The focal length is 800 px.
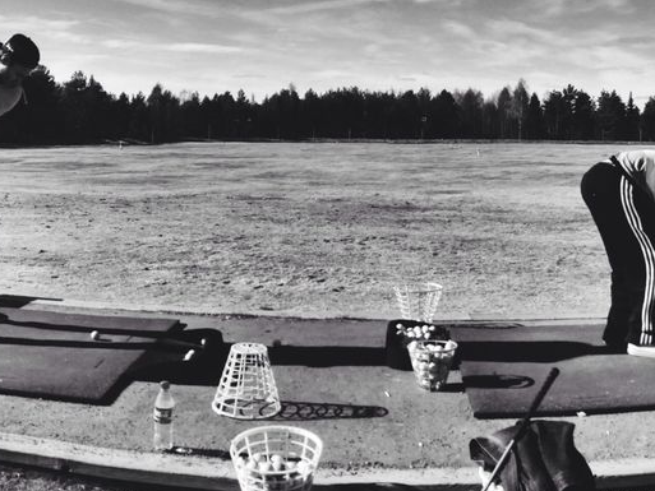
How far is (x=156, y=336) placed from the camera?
6.55 meters

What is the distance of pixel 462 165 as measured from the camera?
4456cm

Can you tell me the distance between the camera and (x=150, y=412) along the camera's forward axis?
16.7ft

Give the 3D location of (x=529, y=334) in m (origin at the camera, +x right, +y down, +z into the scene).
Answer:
(1.66, 0.74, 6.44)

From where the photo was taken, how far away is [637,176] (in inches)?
218

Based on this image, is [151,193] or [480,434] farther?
[151,193]

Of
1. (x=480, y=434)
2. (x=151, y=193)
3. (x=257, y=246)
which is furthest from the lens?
(x=151, y=193)

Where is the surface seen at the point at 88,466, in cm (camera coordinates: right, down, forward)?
(-114, 108, 432)

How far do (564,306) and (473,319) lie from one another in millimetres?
1460

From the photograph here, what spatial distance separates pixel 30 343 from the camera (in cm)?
655

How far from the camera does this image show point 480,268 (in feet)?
35.0

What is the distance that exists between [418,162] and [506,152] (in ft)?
71.9

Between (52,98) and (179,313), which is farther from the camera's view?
(52,98)

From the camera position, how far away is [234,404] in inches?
195

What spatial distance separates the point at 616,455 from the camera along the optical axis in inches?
162

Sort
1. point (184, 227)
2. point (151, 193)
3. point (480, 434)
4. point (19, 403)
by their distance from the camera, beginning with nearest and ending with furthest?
1. point (480, 434)
2. point (19, 403)
3. point (184, 227)
4. point (151, 193)

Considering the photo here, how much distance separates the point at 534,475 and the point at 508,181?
2808 cm

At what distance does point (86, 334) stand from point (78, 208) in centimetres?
1298

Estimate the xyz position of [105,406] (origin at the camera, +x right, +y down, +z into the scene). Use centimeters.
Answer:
(-129, 96, 524)

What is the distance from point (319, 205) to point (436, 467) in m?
16.5

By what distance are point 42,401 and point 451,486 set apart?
2755mm

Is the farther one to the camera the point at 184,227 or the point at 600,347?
the point at 184,227

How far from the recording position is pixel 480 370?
5574mm
